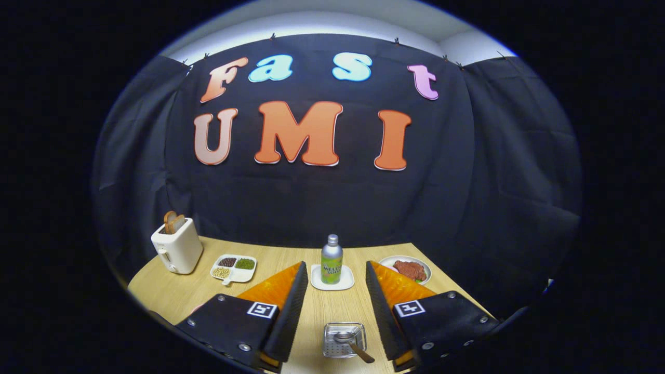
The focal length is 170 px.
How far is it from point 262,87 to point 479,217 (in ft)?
4.220

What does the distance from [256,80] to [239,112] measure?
0.203 meters

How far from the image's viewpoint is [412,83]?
58.1 cm

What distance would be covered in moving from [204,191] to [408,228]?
106.1 centimetres

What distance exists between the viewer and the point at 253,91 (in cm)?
56.1

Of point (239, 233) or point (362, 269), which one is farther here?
point (239, 233)

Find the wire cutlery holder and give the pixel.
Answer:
(345, 340)

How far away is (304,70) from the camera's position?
55.0cm

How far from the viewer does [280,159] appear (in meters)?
0.655

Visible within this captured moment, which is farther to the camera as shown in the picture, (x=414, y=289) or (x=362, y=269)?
(x=362, y=269)

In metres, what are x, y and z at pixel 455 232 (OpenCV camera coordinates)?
(0.718, 0.267, 0.821)

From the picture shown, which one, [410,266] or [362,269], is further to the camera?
[362,269]

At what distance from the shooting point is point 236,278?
40.9cm

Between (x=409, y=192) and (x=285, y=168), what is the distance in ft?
1.824

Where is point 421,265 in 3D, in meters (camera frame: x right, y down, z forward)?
(0.293, 0.287, 0.492)

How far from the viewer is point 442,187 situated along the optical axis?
2.405ft

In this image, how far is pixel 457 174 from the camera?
2.361 feet

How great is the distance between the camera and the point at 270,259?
1.880ft
